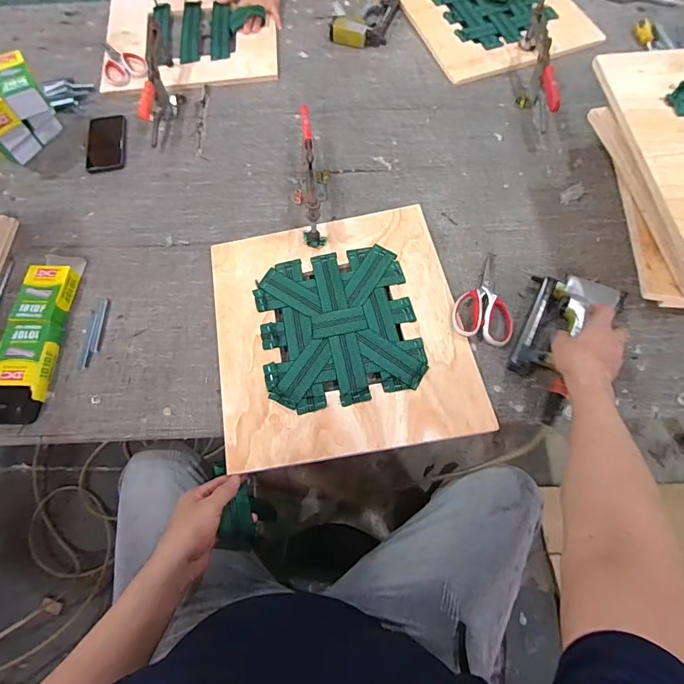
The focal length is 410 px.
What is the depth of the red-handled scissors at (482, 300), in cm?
70.3
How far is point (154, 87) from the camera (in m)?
0.87
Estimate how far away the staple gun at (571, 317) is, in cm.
64.8
